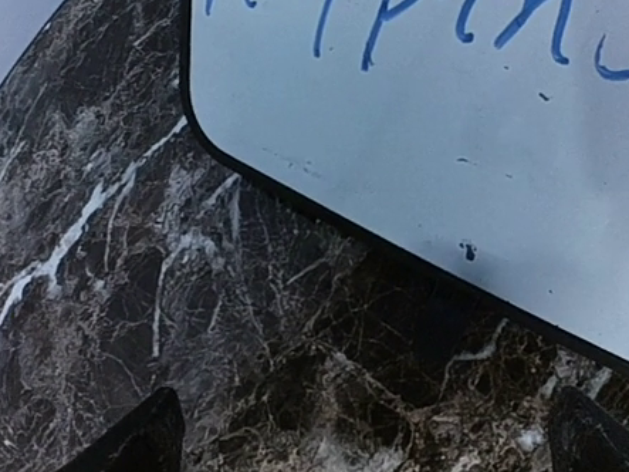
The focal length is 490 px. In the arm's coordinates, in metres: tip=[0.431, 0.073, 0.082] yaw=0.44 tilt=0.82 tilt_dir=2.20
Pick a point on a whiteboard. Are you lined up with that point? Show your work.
Whiteboard: pixel (534, 53)
Spot straight below the gripper: (408, 390)
Gap right in the picture ≈ 0.042 m
Gap up in the picture ≈ 0.079 m
Picture right, in the arm's axes = (cos(yaw), sin(yaw)) = (cos(0.44), sin(0.44)) = (0.905, 0.426)
Picture up, in the arm's axes = (-sin(yaw), cos(yaw)) = (-0.426, 0.905)
Move = gap right × picture right + gap up × picture up = 0.042 × (0.905, 0.426) + 0.079 × (-0.426, 0.905) = (0.004, 0.089) m
New position = tip + move = (0.431, 0.073) + (0.004, 0.089) = (0.435, 0.162) m
Distance to move = √(0.004² + 0.089²) = 0.089 m
Lined up (within 0.02 m)? 0.089 ≥ 0.02, so no
